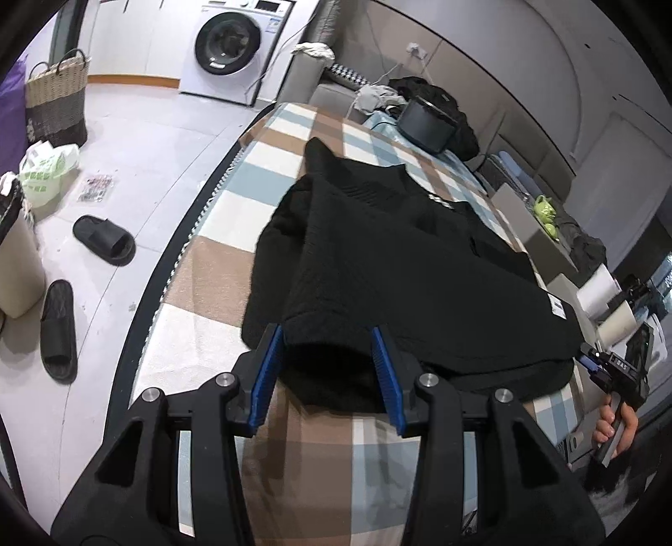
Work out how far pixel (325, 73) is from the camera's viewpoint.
About 62.7 in
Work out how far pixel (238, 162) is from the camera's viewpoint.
About 12.2 in
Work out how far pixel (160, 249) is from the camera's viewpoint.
About 29.7 in
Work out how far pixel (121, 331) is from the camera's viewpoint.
About 21.2 in
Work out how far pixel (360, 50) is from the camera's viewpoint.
About 73.3 in
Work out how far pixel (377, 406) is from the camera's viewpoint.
About 6.2 in
